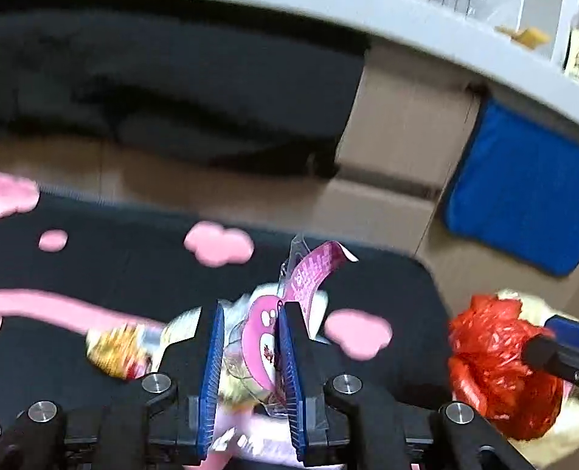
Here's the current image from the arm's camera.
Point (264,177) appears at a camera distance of 45 cm.
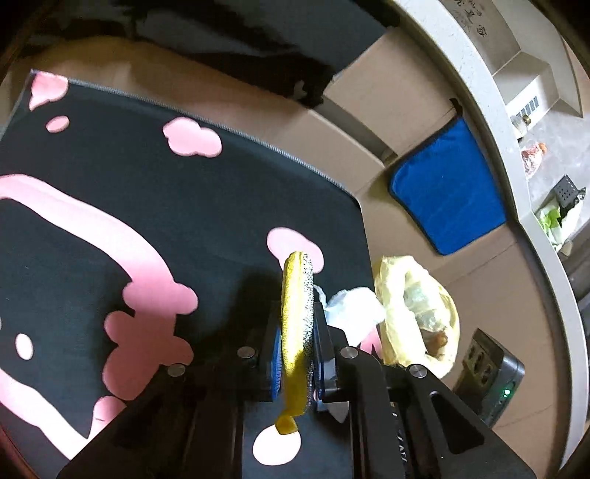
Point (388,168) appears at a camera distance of 33 cm.
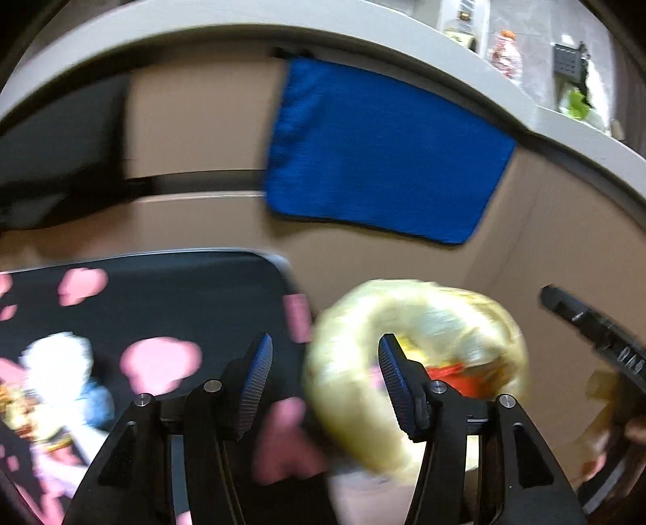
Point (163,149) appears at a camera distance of 20 cm.
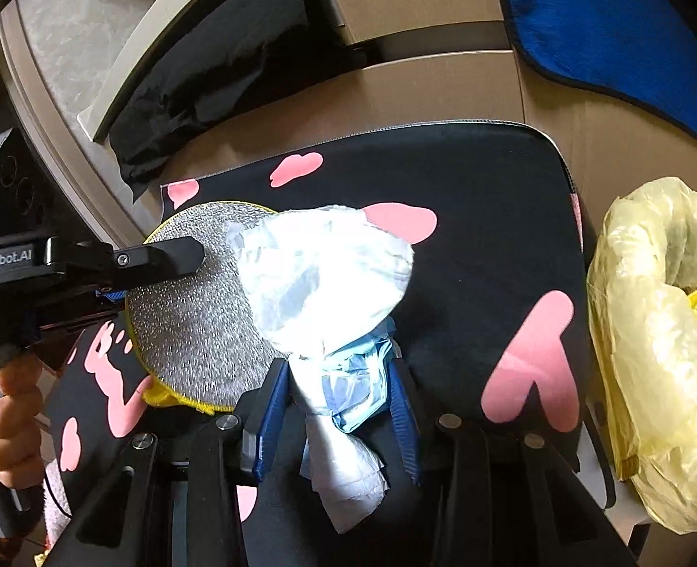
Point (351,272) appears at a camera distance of 11 cm.
